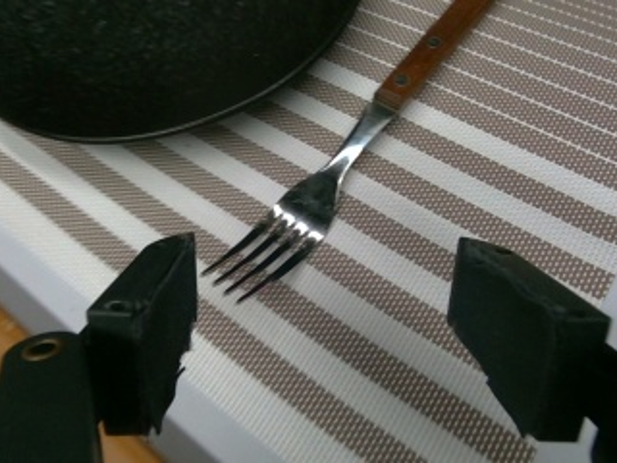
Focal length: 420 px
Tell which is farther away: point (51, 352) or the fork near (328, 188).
The fork near (328, 188) is the farther one.
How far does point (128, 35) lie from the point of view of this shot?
I'd say 20.9 centimeters.
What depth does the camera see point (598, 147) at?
The camera is 17.9 centimeters from point (598, 147).
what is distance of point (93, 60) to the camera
20.1 centimeters, roughly.
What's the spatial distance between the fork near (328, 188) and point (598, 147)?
About 11.3 centimeters apart.
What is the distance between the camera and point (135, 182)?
It's roughly 18.3 centimeters from the lens.
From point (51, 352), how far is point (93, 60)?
It's about 18.5 centimeters.
